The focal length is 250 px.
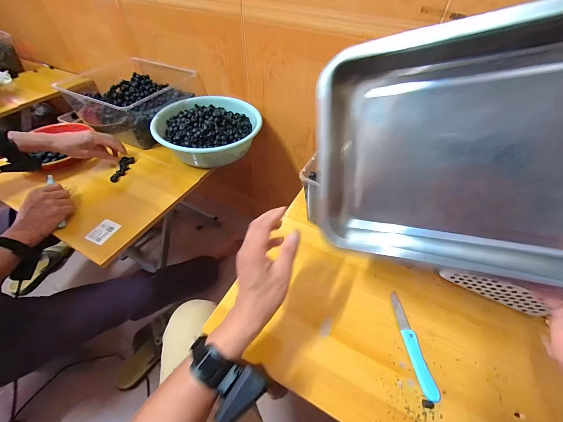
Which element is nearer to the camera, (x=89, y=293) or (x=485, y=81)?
(x=485, y=81)

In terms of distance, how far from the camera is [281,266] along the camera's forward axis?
1.018ft

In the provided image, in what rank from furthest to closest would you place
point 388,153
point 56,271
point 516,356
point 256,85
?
1. point 56,271
2. point 256,85
3. point 516,356
4. point 388,153

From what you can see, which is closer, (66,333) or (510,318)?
(510,318)

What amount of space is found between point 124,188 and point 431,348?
791mm

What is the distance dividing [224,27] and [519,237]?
0.80 meters

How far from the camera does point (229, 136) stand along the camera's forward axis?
69.5 centimetres

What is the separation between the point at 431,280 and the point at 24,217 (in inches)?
34.17

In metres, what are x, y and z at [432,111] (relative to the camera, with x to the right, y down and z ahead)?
(0.182, -0.121, 0.297)

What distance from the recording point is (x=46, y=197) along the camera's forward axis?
56.1 cm

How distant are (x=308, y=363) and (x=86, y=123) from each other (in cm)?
97.8

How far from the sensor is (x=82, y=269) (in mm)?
1009

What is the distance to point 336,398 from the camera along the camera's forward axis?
362mm

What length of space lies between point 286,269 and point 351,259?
0.840ft

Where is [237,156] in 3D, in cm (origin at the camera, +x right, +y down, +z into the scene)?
(-12.4, -15.4, 70.1)

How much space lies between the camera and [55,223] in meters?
0.56

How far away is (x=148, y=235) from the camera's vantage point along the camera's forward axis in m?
1.10

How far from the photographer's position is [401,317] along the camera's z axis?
1.459ft

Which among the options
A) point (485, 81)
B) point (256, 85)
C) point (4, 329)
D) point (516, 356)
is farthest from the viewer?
point (256, 85)

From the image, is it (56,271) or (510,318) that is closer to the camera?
(510,318)

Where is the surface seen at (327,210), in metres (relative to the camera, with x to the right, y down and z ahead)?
(0.065, 0.000, 0.349)

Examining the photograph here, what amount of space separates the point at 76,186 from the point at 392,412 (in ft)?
2.77

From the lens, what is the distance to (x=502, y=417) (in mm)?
359
